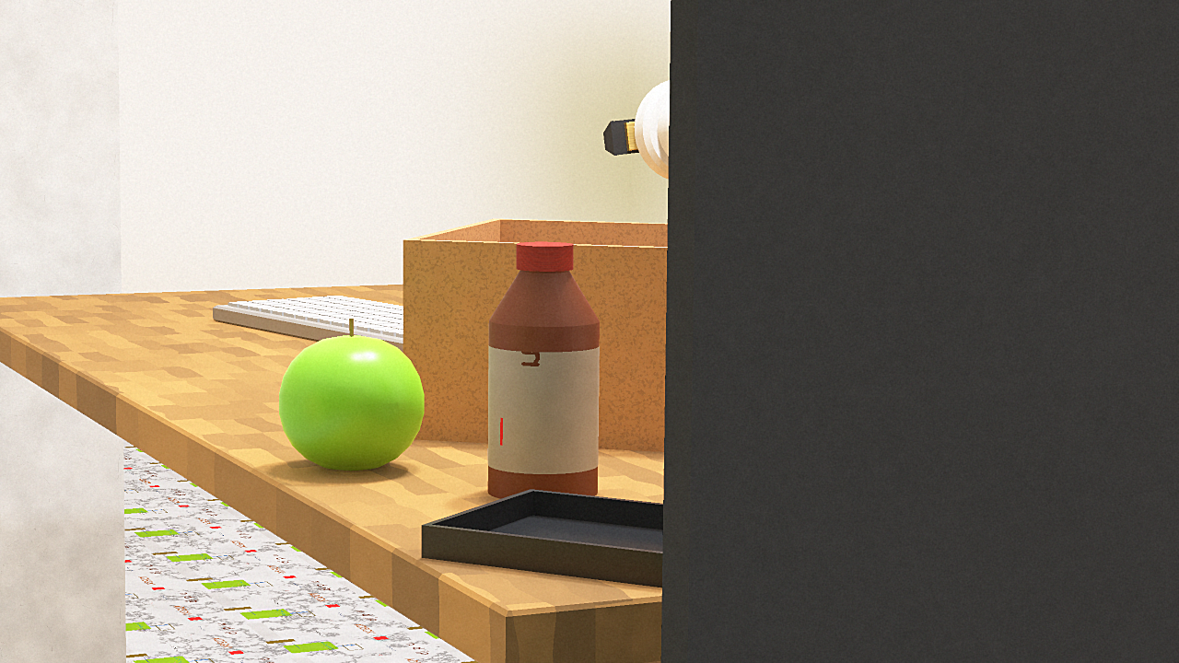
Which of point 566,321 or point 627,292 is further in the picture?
point 627,292

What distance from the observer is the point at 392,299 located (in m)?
2.202

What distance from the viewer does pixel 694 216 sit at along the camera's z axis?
775 mm

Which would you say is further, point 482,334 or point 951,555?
point 482,334

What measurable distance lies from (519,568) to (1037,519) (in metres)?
0.279

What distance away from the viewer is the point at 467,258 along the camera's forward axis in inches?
54.20

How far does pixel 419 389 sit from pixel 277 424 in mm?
195

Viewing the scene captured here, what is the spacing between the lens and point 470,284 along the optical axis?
1378 mm

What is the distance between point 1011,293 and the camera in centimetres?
83.2

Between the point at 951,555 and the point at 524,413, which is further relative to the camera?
the point at 524,413

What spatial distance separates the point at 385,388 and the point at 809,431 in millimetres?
492

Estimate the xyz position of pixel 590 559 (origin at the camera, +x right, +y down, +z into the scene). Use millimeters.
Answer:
(1, 101, 1026)

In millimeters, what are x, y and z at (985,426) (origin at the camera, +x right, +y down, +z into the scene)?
(142, 34, 834)

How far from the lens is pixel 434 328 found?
4.548 ft

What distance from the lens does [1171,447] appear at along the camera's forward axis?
2.855ft

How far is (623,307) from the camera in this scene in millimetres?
1358

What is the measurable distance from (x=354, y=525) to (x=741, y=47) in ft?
1.456

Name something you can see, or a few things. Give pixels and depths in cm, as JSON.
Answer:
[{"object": "tray", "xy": [556, 524], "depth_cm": 113.1}]
